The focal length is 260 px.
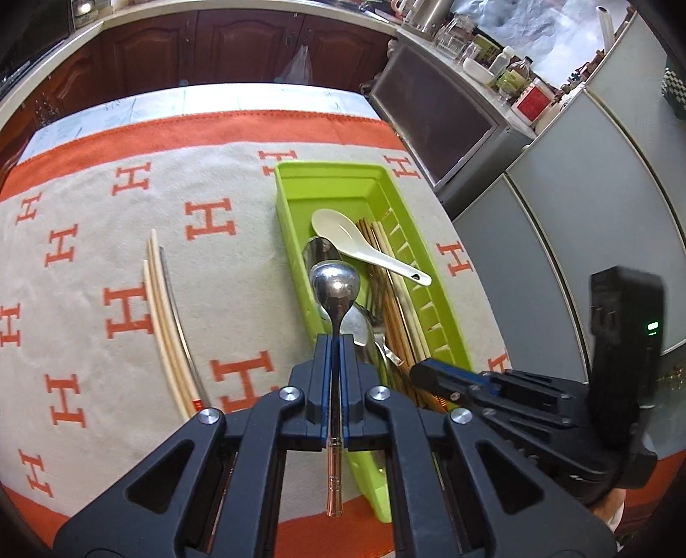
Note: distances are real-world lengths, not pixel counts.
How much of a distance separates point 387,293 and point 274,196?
148 millimetres

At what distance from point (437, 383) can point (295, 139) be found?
1.018 feet

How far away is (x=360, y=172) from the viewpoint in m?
0.260

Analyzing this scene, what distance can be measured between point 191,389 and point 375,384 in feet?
0.477

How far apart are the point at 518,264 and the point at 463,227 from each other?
20.8cm

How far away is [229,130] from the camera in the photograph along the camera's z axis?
0.281 meters

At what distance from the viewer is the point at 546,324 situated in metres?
0.461

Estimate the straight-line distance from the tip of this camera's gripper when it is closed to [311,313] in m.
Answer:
0.062

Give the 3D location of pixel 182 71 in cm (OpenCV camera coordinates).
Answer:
(-54.4, -69.8, 61.1)

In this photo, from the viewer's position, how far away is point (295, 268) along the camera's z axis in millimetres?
206

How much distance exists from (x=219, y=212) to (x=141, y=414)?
19.2 centimetres

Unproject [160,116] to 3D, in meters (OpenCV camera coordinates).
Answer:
(-0.248, -0.216, 0.263)

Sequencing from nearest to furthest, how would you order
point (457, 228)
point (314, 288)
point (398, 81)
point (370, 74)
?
point (314, 288)
point (457, 228)
point (398, 81)
point (370, 74)

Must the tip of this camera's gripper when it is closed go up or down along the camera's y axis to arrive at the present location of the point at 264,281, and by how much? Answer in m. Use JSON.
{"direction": "up", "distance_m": 0.025}

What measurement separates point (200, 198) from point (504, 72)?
98.5cm

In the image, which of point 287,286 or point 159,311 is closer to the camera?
point 159,311

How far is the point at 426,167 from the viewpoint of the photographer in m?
0.753

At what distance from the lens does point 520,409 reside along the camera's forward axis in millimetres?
96

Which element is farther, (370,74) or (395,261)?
(370,74)

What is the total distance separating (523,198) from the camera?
1.626 ft

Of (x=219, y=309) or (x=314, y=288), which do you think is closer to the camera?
(x=314, y=288)

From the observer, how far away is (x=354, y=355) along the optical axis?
0.335ft

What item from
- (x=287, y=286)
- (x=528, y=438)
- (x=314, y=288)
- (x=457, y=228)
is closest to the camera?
(x=528, y=438)

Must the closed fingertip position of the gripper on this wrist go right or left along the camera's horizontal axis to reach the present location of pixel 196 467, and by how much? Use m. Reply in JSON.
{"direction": "left", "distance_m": 0.034}

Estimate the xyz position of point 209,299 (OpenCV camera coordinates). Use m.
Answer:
(-0.101, 0.024, 0.193)

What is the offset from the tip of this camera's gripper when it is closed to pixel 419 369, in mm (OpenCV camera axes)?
(57, 33, 32)

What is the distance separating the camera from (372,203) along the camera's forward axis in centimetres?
28.4
